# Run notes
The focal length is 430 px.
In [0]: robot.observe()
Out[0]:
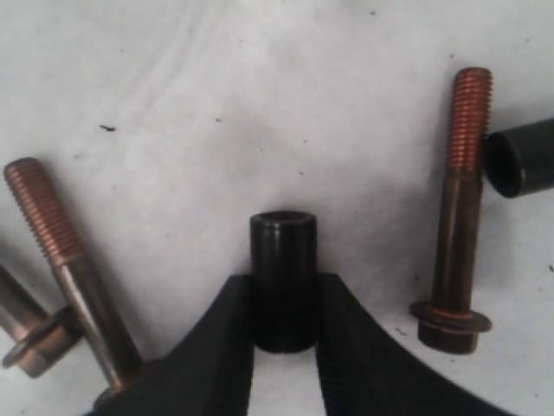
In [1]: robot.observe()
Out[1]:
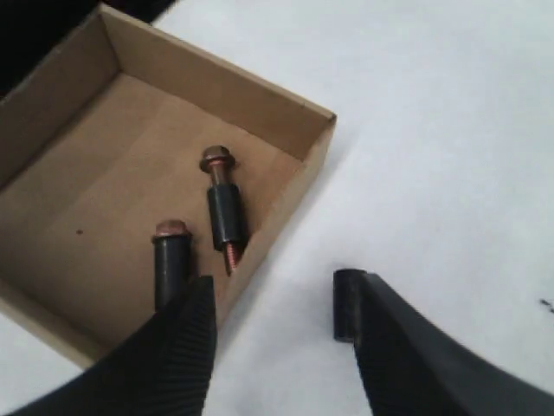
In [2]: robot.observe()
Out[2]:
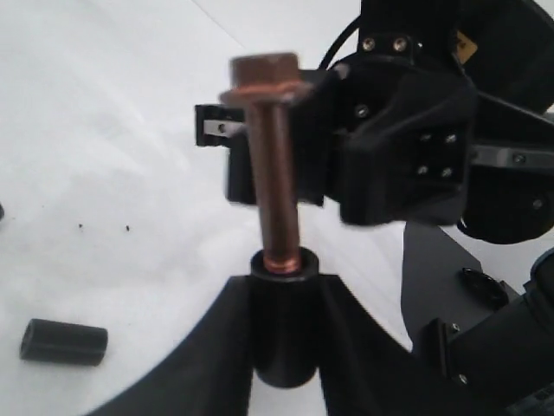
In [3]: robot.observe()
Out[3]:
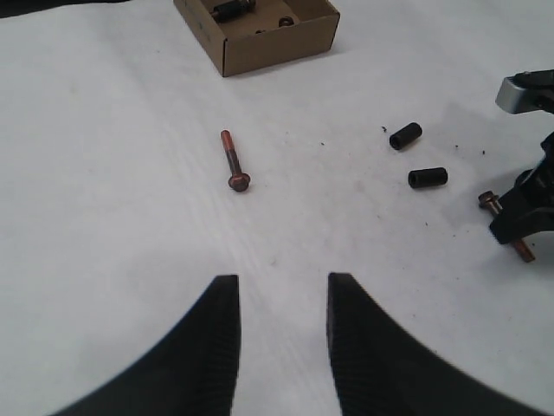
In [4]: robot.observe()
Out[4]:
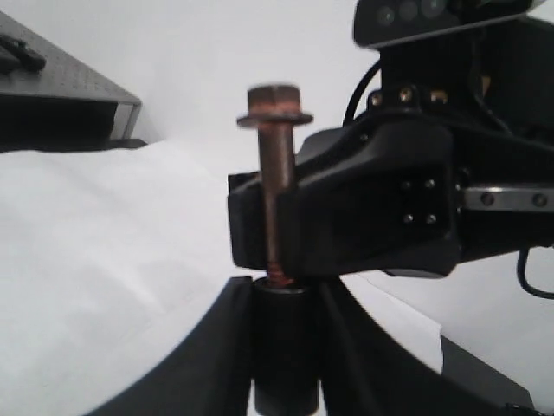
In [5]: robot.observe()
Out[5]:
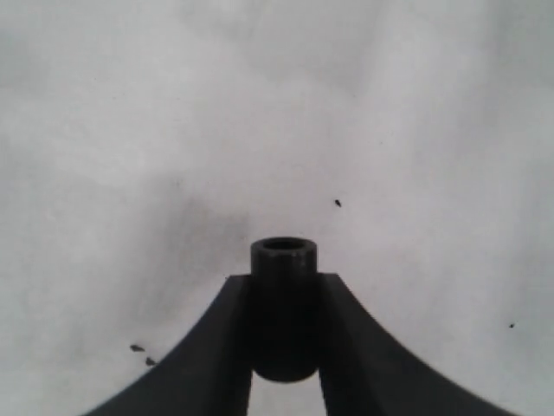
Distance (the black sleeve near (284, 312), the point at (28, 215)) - 12.3cm
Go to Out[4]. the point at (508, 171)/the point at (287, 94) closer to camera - The point at (287, 94)
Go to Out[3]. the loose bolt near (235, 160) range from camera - 39.9cm
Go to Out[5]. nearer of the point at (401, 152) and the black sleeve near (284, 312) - The black sleeve near (284, 312)
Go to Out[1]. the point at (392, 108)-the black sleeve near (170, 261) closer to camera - The black sleeve near (170, 261)
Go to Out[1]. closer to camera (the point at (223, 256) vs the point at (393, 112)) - The point at (223, 256)
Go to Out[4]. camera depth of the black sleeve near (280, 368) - 10.4cm
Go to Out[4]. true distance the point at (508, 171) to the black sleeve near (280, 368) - 9.6cm
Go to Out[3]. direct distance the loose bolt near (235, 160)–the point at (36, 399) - 23.3cm
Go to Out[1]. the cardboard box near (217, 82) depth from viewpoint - 23.5cm
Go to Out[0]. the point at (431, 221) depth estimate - 12.4cm
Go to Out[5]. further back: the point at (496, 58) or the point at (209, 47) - The point at (496, 58)
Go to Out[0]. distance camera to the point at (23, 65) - 11.4cm
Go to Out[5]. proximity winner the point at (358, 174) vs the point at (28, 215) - The point at (28, 215)
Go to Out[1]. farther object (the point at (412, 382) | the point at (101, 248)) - The point at (101, 248)
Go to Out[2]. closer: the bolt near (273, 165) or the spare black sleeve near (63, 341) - The bolt
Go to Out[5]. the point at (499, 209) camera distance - 23.2cm
